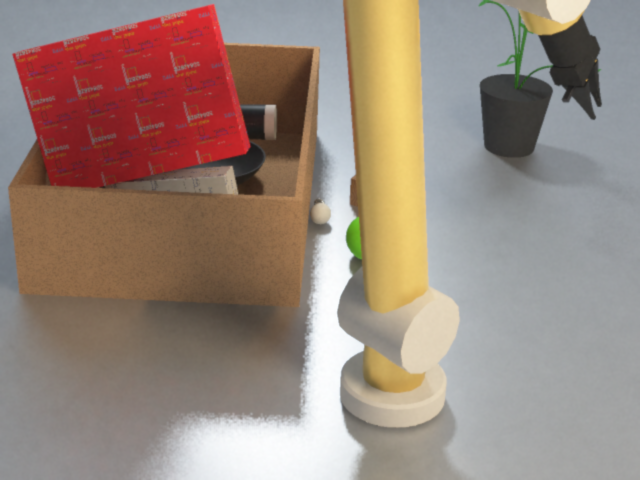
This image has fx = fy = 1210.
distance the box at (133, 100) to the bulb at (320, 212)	0.36 meters.
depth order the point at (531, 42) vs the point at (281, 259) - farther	The point at (531, 42).
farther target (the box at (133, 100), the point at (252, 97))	The point at (252, 97).
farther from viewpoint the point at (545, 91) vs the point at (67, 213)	The point at (545, 91).
